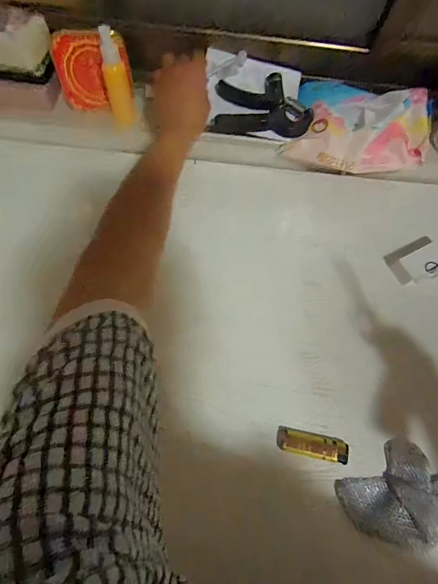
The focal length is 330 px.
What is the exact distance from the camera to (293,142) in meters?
0.501

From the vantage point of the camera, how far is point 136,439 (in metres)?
0.200

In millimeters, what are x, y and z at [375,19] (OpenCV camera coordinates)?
(214, -374, 451)

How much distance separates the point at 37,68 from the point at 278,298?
477mm

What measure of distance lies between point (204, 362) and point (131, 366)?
0.803ft

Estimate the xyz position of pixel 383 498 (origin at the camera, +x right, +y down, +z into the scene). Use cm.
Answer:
(18.9, 23.8, 37.7)

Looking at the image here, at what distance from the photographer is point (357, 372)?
439 millimetres

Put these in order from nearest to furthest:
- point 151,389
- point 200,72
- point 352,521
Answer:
point 151,389
point 352,521
point 200,72

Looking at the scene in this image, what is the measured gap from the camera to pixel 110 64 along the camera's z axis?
0.435 meters

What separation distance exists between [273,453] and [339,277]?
26.4 cm

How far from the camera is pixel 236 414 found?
1.408 feet

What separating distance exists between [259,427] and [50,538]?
324mm

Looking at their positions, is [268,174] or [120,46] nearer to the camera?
[120,46]

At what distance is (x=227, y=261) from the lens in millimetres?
519

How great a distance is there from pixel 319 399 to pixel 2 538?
1.229ft

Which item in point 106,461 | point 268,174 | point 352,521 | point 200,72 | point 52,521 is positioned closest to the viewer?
point 52,521

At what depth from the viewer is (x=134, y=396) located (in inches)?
8.10

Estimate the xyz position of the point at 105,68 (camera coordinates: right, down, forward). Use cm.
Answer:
(-15.1, -29.8, 43.7)

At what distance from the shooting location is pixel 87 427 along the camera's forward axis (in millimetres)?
171

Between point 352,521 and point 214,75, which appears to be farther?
point 214,75

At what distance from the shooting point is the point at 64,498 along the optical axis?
5.70 inches

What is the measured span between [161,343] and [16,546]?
0.311 metres

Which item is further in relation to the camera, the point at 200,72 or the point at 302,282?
the point at 302,282
